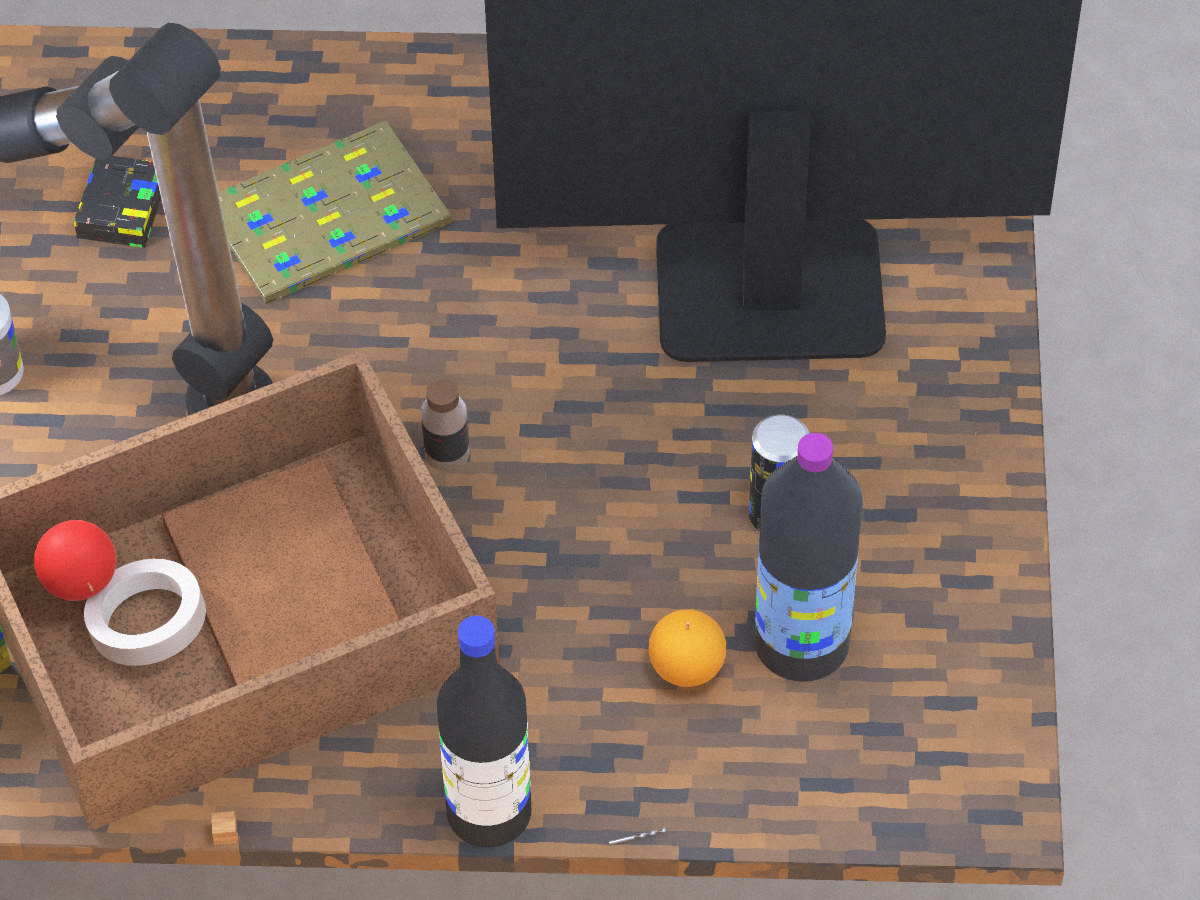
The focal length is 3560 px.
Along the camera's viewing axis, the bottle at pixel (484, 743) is 3.0 m out.
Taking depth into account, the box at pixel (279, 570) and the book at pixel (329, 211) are 0.4 m apart.
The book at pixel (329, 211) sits 3.6 m from the camera.
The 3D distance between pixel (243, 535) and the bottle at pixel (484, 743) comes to 0.4 m.
